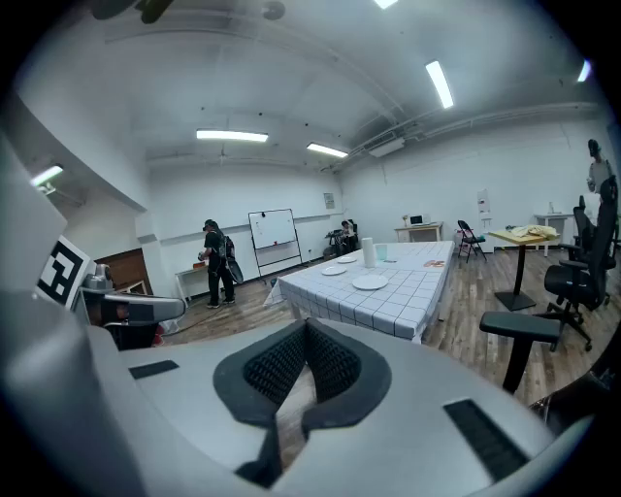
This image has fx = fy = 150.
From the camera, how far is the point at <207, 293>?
2.98m

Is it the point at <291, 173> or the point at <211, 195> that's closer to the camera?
The point at <211, 195>

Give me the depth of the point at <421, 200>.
3.17m

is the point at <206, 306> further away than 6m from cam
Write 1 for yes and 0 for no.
0

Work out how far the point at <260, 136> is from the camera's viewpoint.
2.17m

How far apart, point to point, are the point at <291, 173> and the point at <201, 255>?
3.37m

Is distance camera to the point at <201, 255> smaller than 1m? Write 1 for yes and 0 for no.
0

